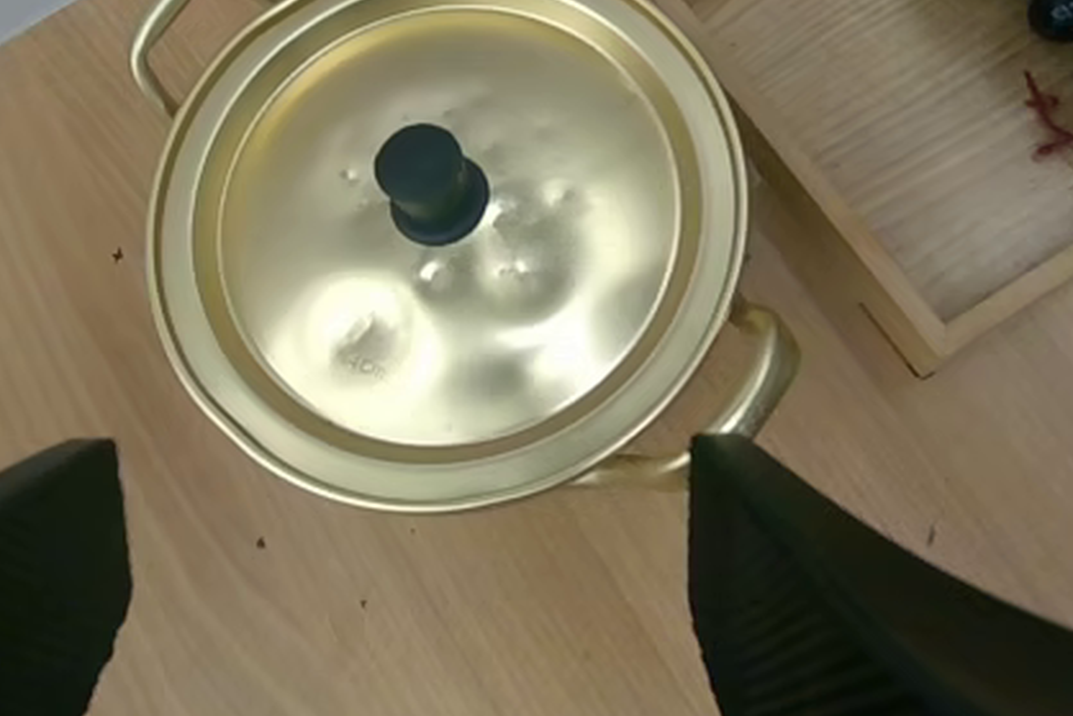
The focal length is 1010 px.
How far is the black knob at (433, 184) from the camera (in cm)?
27.1
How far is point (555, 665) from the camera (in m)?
0.303
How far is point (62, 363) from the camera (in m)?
0.361
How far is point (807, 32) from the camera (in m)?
0.359
